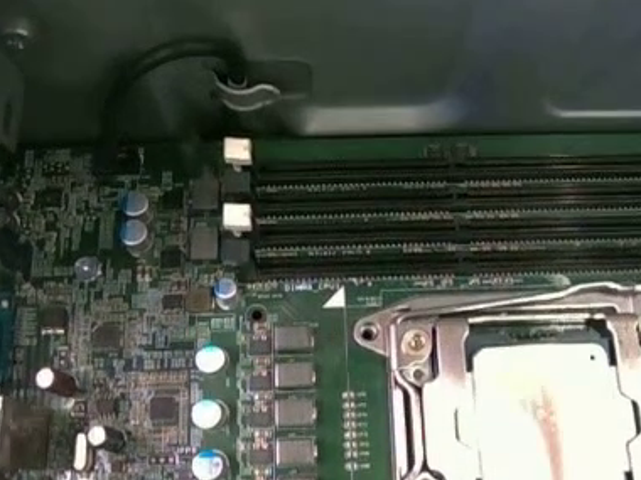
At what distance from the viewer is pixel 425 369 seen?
0.184 metres

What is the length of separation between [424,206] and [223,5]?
0.080 meters

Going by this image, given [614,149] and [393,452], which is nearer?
[393,452]

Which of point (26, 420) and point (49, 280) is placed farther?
point (49, 280)

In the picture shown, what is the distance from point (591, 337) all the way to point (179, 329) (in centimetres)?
11.8

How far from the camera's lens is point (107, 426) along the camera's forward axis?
17.5 cm

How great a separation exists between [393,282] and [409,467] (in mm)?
54

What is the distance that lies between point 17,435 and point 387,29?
0.138 metres

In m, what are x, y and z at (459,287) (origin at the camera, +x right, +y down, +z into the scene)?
(0.041, 0.014, 0.195)

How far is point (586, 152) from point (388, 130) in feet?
0.206

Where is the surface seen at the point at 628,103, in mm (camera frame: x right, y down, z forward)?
(94, -42, 203)

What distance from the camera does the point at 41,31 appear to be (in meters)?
0.166

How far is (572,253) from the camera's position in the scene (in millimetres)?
197

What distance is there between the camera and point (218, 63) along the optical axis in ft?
0.601

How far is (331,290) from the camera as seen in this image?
196 millimetres

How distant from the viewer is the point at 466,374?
0.593 feet

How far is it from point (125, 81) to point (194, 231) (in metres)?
0.045

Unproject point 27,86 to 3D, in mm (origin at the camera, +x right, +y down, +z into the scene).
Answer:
(-79, -41, 186)

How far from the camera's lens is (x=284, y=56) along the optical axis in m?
0.185

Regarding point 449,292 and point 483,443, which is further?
point 449,292

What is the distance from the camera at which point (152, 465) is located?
0.179 m
